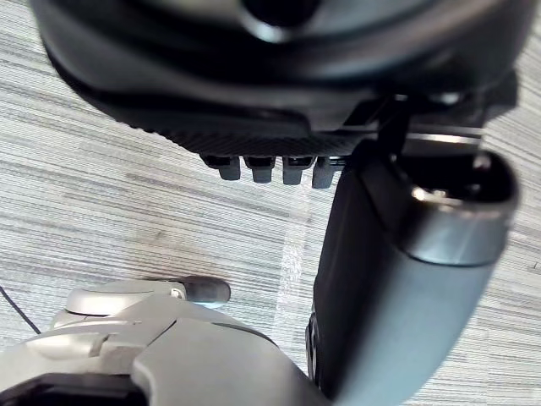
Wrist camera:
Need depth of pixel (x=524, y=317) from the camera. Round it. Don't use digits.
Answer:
seventy-four centimetres
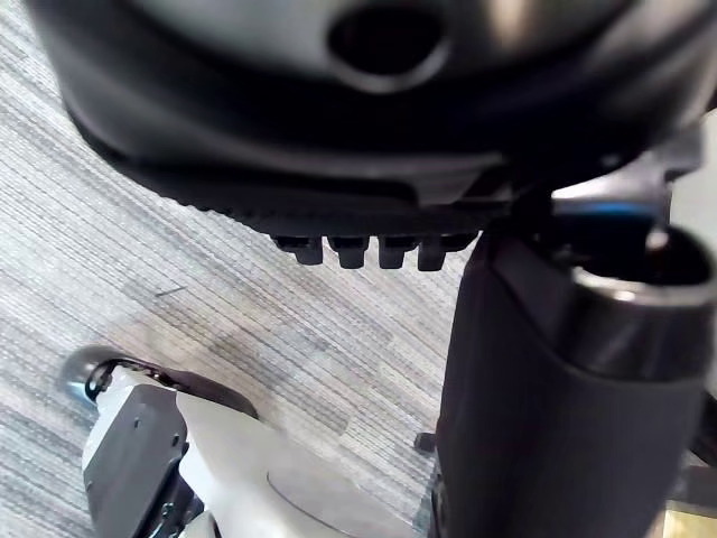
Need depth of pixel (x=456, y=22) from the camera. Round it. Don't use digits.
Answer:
four centimetres
